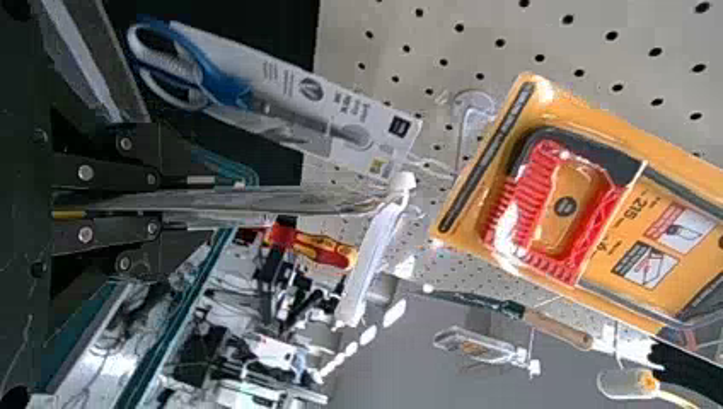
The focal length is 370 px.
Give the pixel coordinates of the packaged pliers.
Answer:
[282,201]

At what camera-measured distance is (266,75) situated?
239mm

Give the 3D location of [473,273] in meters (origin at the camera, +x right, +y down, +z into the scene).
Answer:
(0.163, 0.104, 0.542)

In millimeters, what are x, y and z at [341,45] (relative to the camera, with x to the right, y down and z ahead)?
(-16, -123, 287)

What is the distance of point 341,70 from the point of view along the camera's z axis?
30.4 cm

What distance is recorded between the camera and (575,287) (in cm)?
25.6

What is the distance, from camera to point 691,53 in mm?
227

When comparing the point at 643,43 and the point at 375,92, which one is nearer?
the point at 643,43

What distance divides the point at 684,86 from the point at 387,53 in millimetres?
201

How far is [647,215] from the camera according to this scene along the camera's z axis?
0.24 metres

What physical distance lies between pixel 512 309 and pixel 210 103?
37.3cm

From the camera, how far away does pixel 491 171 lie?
235 mm

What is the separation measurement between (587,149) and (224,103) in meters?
0.24

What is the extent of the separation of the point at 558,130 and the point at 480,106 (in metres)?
0.09

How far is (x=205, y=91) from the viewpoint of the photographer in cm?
25.4

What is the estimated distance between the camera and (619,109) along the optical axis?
0.875ft
